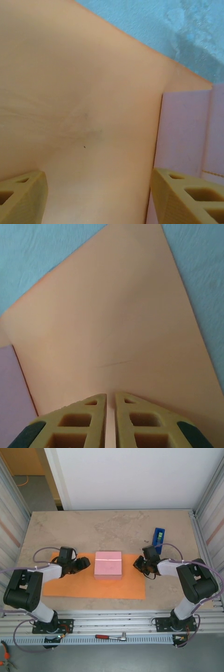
Which way should you move, and how far in each direction, so you point directly at the box at (x=200, y=135) in centimetres?
6.3 cm right, 1.0 cm up.
Please estimate how far the box at (x=200, y=135) lies ahead of the gripper tips along its pointing axis. (in centimetres)
2.4 cm.
